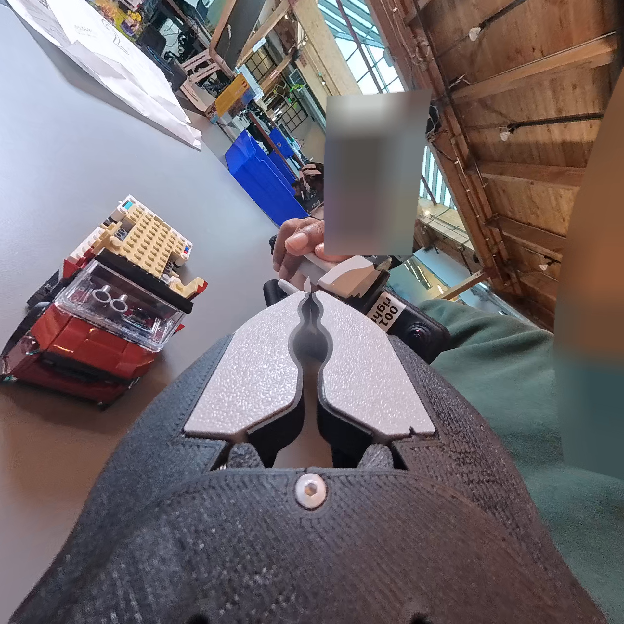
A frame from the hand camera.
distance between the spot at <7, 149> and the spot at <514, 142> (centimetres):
528.3
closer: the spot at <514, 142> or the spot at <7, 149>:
spot at <7, 149>
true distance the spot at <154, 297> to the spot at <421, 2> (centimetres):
533.1
